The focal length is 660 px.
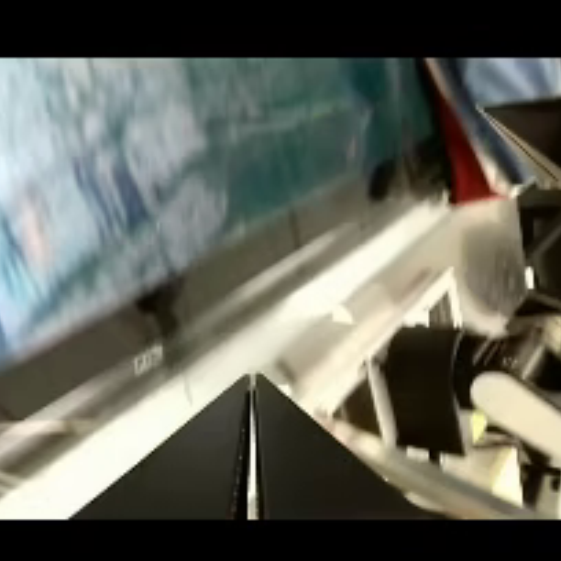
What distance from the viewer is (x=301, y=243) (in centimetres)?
60.1

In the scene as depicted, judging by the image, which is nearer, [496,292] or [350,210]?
[350,210]

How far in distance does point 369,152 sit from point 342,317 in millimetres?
181

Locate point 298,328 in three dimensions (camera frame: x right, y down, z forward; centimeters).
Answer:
(1.6, 4.3, 59.7)

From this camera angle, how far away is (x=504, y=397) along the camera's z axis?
629 millimetres

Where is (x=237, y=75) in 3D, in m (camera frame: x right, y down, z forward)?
(-0.034, -0.163, 0.530)

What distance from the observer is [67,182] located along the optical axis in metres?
0.397

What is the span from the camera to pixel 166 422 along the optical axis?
0.461 metres

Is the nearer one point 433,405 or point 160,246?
point 160,246

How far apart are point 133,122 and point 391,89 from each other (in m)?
0.393

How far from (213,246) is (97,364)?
0.448ft

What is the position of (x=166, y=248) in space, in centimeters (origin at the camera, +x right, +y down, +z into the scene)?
(-8.0, -2.2, 46.4)

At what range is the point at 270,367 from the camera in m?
0.563

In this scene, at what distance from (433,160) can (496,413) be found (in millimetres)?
341

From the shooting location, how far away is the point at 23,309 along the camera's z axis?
371 millimetres

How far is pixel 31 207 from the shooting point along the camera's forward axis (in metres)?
0.376

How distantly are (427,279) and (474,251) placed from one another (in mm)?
171

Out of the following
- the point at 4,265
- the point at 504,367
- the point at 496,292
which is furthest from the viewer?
the point at 496,292

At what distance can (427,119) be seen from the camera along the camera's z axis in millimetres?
826

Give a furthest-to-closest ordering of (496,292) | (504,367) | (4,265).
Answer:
(496,292)
(504,367)
(4,265)

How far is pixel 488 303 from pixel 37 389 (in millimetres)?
768

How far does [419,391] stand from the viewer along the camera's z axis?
67.7 cm

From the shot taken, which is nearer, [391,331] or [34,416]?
[34,416]
